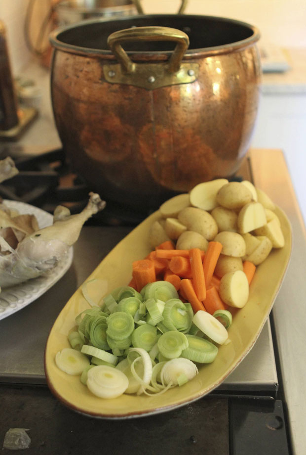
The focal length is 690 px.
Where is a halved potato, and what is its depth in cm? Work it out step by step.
Location: (198, 221)
Edge pixels: (180, 210), (216, 233)
Apparent span = sqrt((216 - 180)**2 + (233 - 210)**2) = 43 px
True span ~ 5.4 cm
Distance from the camera = focal length * true span / apparent span = 690 * 5.4 / 43 = 86.7 cm
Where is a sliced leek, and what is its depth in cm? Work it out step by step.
Location: (106, 382)
Edge pixels: (87, 377), (127, 386)
Apparent span = sqrt((127 - 87)**2 + (386 - 377)**2) = 41 px
True span ~ 4.2 cm
Distance from the camera = focal length * true span / apparent span = 690 * 4.2 / 41 = 70.7 cm
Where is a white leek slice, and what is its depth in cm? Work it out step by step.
Location: (145, 368)
Edge pixels: (141, 347), (142, 392)
Apparent span = sqrt((142 - 141)**2 + (392 - 347)**2) = 45 px
True span ~ 4.7 cm
Distance from the camera = focal length * true span / apparent span = 690 * 4.7 / 45 = 72.1 cm
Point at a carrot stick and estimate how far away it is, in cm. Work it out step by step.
Location: (197, 273)
Edge pixels: (193, 248), (202, 300)
Apparent span = sqrt((202 - 193)**2 + (300 - 248)**2) = 53 px
True span ~ 6.3 cm
Distance from the camera = focal length * true span / apparent span = 690 * 6.3 / 53 = 82.0 cm
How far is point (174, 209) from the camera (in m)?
0.919
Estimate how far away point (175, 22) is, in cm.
109.0
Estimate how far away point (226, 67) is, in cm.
90.3
